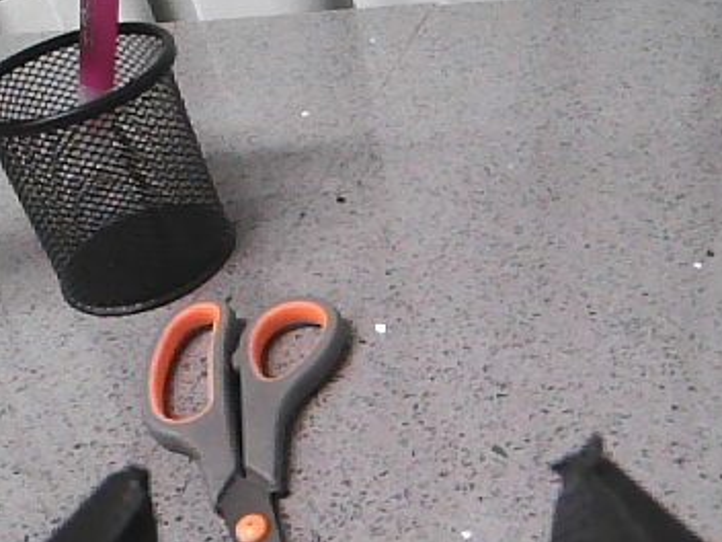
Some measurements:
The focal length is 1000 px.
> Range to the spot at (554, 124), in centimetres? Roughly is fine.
48 centimetres.
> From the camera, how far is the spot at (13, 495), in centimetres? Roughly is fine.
36 centimetres.
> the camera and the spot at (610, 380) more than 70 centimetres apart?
No.
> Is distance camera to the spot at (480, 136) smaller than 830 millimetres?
Yes.
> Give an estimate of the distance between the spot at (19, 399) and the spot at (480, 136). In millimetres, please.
243 millimetres.
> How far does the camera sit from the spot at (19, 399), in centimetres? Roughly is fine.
40 centimetres.
